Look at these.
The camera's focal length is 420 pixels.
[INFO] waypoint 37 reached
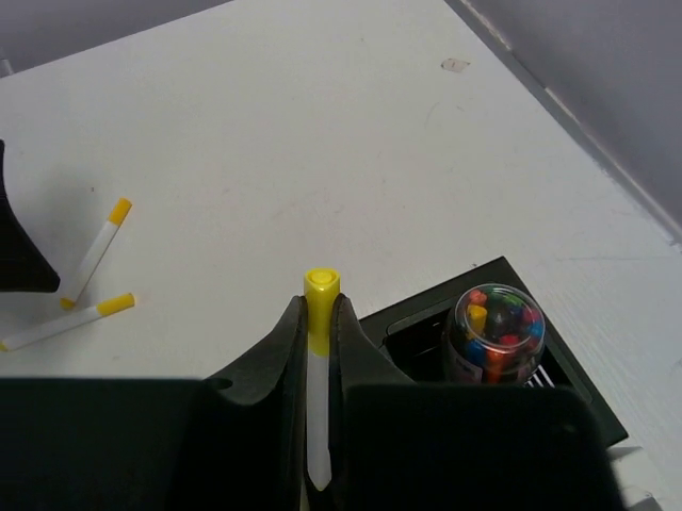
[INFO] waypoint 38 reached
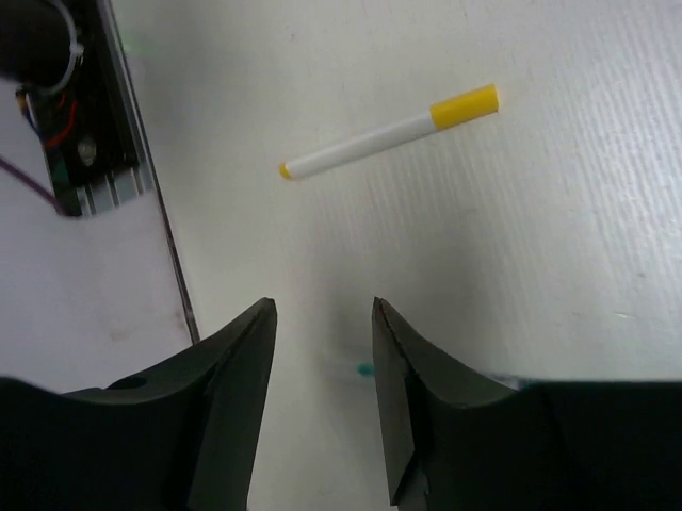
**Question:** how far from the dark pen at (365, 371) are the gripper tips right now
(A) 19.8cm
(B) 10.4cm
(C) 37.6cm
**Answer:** (B) 10.4cm

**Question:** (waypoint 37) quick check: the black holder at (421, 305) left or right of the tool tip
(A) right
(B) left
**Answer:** (A) right

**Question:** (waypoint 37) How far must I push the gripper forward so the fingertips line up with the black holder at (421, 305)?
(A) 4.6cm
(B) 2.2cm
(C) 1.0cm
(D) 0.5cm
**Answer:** (A) 4.6cm

